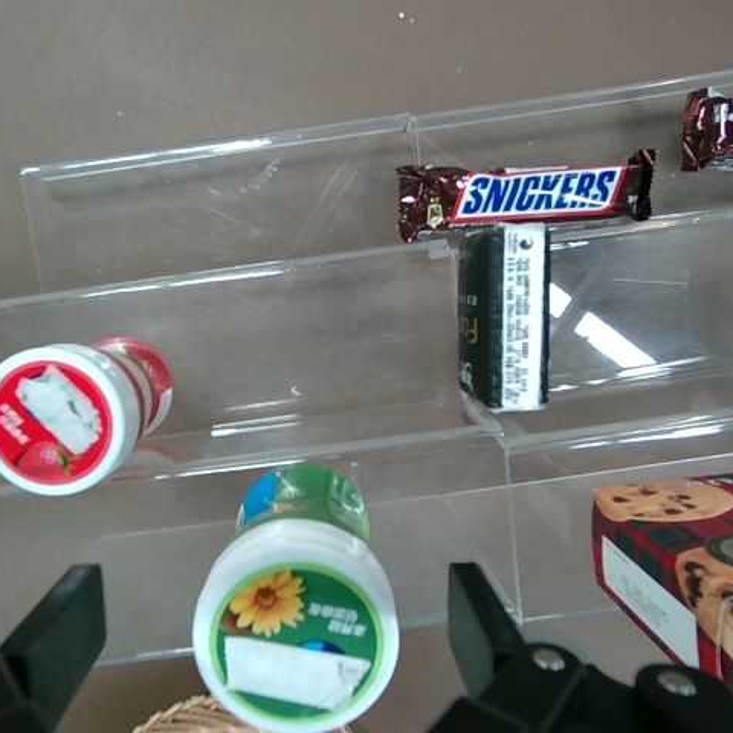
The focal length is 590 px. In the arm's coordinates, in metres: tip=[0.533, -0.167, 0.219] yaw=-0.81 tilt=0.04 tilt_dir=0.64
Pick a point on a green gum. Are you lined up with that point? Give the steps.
Green gum: at (295, 623)
Spot straight below the gripper: (278, 569)
Error right in the image ≈ 0.005 m
Error up in the image ≈ -0.011 m
Image right, in the arm's axes = (cos(yaw), sin(yaw)) = (cos(-0.81), sin(-0.81)) = (0.689, -0.724)
Image up, in the arm's axes = (-sin(yaw), cos(yaw)) = (0.724, 0.689)
Move = error right × image right + error up × image up = 0.005 × (0.689, -0.724) + (-0.011) × (0.724, 0.689) = (-0.005, -0.011) m
Goal = tip + move = (0.533, -0.167) + (-0.005, -0.011) = (0.528, -0.178) m
Length of the move = √((-0.005)² + (-0.011)²) = 0.012 m
Lined up (within 0.02 m)? 0.012 < 0.02, so yes
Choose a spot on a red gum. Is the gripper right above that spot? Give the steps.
Red gum: at (63, 417)
Spot straight below the gripper: (278, 569)
Error right in the image ≈ -0.078 m
Error up in the image ≈ 0.033 m
Image right, in the arm's axes = (cos(yaw), sin(yaw)) = (cos(-0.81), sin(-0.81)) = (0.689, -0.724)
Image up, in the arm's axes = (-sin(yaw), cos(yaw)) = (0.724, 0.689)
Move = error right × image right + error up × image up = -0.078 × (0.689, -0.724) + 0.033 × (0.724, 0.689) = (-0.030, 0.079) m
Goal = tip + move = (0.533, -0.167) + (-0.030, 0.079) = (0.503, -0.088) m
Length of the move = √((-0.030)² + 0.079²) = 0.085 m
Lined up (within 0.02 m)? 0.085 ≥ 0.02, so no
